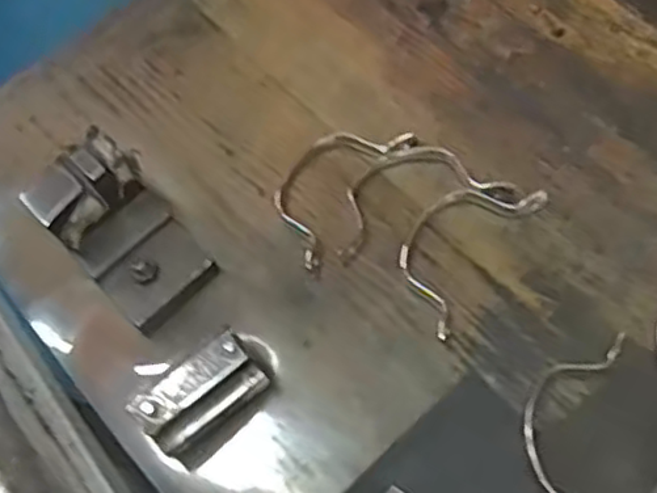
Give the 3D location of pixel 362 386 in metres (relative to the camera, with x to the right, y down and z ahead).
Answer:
(0.020, 0.083, 0.470)

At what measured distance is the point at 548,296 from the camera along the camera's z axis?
0.491m

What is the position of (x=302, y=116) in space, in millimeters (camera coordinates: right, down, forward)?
(-18, -92, 559)

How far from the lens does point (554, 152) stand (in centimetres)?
53.6

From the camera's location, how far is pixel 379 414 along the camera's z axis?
0.461 meters

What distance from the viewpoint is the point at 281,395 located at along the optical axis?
47.5 centimetres

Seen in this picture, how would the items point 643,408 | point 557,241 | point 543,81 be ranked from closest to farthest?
point 643,408, point 557,241, point 543,81

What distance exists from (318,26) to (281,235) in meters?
0.173

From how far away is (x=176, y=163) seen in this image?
52.9 cm

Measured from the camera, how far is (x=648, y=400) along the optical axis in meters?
0.453

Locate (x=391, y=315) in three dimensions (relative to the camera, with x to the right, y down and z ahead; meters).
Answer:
(0.039, 0.042, 0.488)

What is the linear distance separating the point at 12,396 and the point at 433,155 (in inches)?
16.74

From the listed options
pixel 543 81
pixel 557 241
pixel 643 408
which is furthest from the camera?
pixel 543 81

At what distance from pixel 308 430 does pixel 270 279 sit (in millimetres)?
98

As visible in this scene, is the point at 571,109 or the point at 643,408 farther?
the point at 571,109

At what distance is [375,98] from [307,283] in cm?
14.8

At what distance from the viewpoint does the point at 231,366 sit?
1.423ft

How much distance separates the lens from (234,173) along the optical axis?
1.761 ft

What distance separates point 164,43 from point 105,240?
0.178 meters

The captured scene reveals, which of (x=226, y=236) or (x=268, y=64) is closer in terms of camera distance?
(x=226, y=236)

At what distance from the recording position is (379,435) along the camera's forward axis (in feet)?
1.497

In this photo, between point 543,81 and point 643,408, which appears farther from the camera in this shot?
point 543,81

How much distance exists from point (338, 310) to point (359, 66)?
0.615ft
